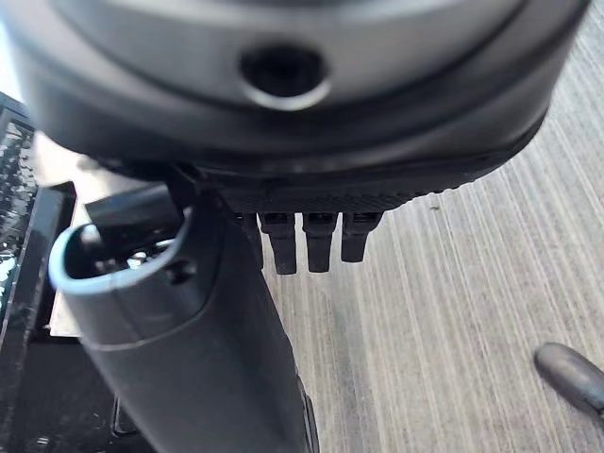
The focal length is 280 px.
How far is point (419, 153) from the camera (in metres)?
0.06

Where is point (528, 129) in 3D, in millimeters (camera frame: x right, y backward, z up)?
(46, -58, 22)

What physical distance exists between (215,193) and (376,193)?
1.69 inches

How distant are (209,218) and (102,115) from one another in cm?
2.4

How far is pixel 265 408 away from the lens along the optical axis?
7.7 centimetres

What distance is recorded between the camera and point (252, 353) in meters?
0.07

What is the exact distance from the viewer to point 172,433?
2.59 inches

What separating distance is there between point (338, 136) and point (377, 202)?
3.7 centimetres

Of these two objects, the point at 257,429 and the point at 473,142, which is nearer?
the point at 473,142

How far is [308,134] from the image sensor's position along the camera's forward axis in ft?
0.17

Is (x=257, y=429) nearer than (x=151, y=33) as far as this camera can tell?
No

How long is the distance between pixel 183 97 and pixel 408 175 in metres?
0.05

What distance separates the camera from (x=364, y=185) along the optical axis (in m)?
0.07

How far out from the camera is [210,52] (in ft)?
0.14

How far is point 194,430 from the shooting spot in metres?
0.07

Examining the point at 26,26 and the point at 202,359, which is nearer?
the point at 26,26

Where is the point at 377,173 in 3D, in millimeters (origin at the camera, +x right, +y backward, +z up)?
(17, -65, 15)

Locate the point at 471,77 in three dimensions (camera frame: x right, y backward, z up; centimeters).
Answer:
(2.7, -4.5, 2.6)

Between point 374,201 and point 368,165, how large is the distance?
2.5cm

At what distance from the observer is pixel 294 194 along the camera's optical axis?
0.248 ft
